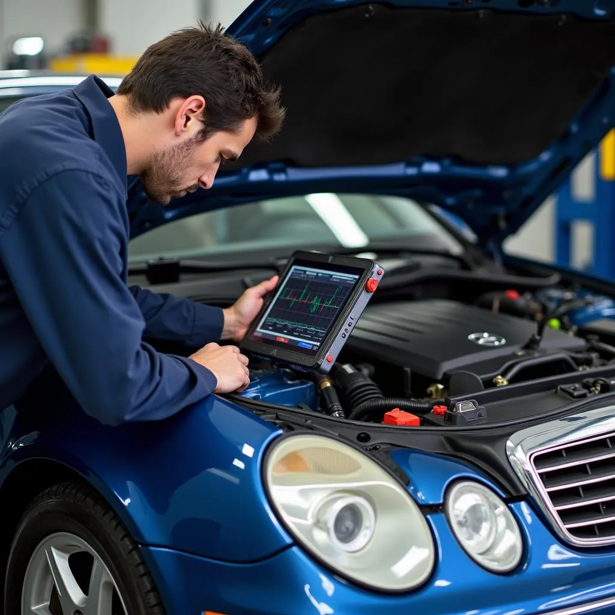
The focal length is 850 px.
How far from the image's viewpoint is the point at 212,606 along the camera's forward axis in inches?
52.0

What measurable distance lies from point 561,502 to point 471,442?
0.19 metres

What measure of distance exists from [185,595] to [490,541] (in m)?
0.51

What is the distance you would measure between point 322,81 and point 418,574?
4.40 feet

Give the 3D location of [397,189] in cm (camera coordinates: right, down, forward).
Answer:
(29, -38, 273)

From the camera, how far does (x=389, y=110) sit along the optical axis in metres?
2.43

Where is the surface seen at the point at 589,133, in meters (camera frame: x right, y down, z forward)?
(0.91, -0.56, 2.72)

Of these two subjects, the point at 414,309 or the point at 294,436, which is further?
the point at 414,309

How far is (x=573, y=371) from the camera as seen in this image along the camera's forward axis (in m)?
2.01

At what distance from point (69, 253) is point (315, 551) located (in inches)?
23.3

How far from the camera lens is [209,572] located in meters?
1.33

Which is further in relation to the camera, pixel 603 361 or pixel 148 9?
pixel 148 9

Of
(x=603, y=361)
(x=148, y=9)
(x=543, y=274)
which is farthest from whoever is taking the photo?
(x=148, y=9)

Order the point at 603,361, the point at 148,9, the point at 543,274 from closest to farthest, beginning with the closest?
the point at 603,361 < the point at 543,274 < the point at 148,9

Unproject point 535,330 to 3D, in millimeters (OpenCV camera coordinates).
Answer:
(600, 59, 2230)

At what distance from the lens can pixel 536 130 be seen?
8.87ft

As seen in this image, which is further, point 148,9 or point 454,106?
point 148,9

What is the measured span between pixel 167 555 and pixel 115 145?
0.72m

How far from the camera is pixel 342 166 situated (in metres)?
2.53

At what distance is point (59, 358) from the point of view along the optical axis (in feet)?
4.47

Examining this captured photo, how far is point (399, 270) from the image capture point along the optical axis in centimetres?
260

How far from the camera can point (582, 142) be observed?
9.04 feet

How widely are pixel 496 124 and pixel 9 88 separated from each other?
145cm
